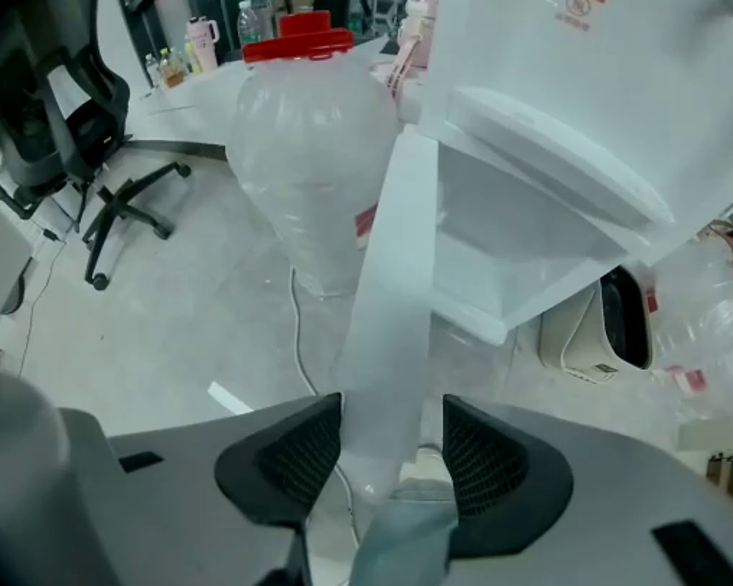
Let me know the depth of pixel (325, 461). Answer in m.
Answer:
0.079 m.
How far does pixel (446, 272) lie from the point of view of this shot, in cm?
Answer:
47.5 cm.
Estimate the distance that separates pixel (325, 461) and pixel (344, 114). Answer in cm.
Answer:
31.0 cm.
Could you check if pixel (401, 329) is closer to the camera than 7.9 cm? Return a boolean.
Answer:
False
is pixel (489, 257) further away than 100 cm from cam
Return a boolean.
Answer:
False
